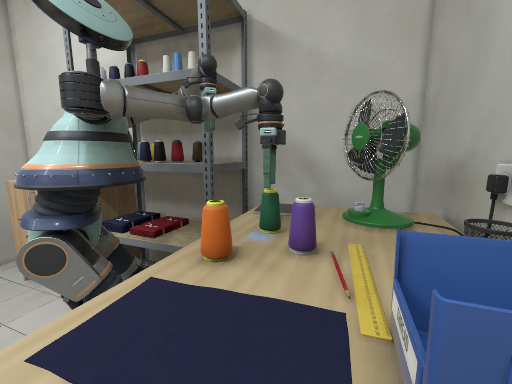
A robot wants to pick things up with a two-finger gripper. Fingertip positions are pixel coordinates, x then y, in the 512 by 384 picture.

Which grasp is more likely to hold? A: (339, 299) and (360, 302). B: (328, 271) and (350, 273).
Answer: B

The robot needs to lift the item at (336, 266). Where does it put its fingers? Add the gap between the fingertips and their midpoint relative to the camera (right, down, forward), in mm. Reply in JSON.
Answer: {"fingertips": [[330, 271], [346, 272]], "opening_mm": 28, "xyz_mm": [150, 145, 439]}

